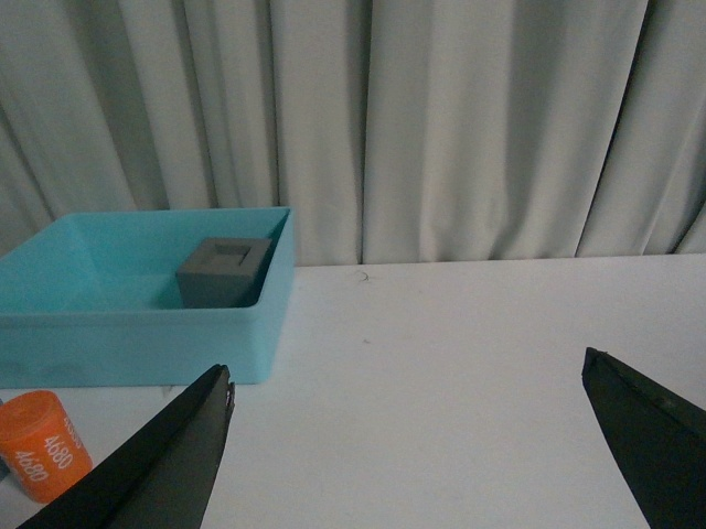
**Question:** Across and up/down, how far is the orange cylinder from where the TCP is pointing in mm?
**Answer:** Left: 239mm and down: 199mm.

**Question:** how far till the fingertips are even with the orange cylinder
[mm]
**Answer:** Roughly 136mm.

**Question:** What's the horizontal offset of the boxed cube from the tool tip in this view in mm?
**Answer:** Left: 155mm.

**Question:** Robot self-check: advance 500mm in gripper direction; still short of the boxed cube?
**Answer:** Nope.

